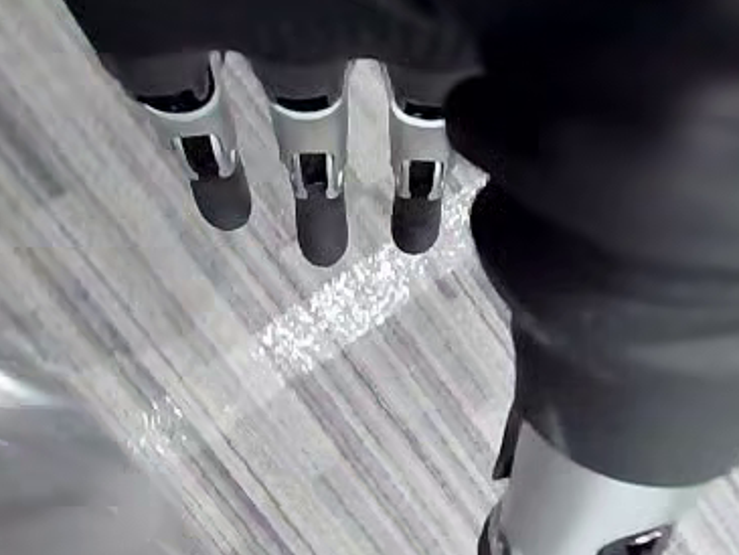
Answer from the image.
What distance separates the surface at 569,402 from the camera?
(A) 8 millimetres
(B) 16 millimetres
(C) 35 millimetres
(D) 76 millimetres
D
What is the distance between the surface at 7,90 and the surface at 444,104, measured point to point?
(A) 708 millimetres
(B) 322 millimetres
A
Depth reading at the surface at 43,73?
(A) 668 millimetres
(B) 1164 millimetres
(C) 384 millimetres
A
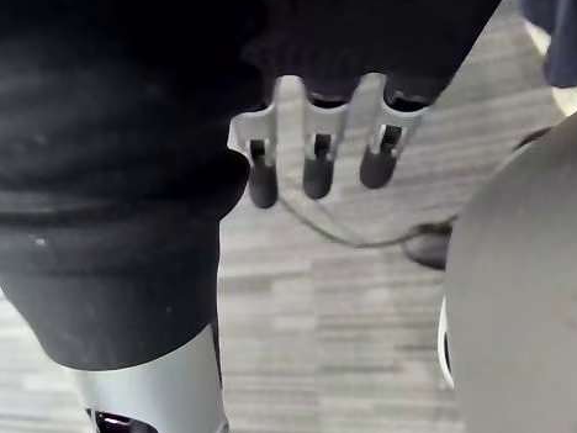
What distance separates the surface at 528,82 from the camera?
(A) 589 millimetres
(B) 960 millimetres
A
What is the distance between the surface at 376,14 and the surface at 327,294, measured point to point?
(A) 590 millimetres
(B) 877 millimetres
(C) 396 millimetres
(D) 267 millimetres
A
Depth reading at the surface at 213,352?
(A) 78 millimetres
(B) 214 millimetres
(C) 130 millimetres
A
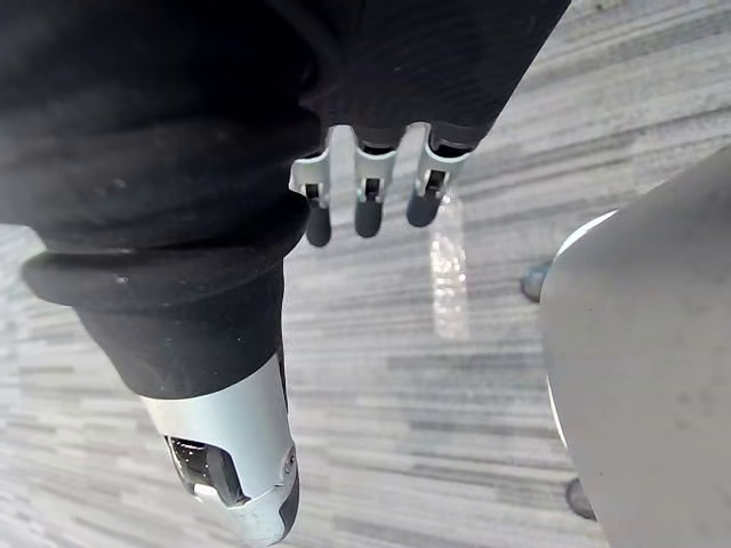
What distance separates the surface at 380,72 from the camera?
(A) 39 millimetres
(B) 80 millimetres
B
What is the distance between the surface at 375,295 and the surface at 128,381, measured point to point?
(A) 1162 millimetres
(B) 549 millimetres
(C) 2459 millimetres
B
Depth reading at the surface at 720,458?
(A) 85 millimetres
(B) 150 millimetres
A
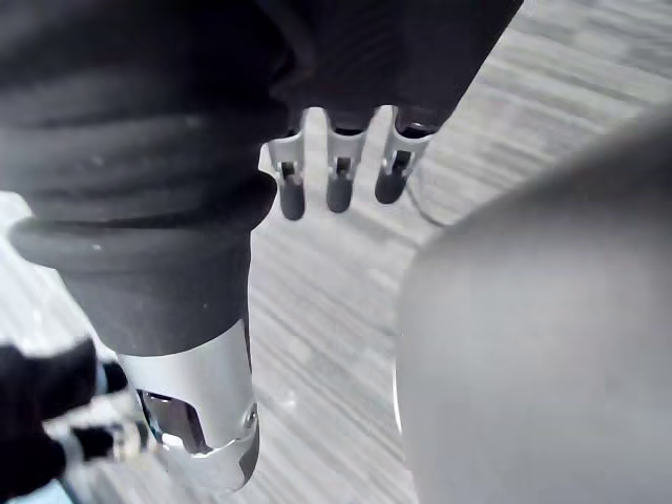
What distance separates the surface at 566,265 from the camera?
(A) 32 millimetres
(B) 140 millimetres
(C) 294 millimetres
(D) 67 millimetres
B
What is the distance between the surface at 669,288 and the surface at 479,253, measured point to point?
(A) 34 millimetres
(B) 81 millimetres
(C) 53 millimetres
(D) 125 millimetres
B
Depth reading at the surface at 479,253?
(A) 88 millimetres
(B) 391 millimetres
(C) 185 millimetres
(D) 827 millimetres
C
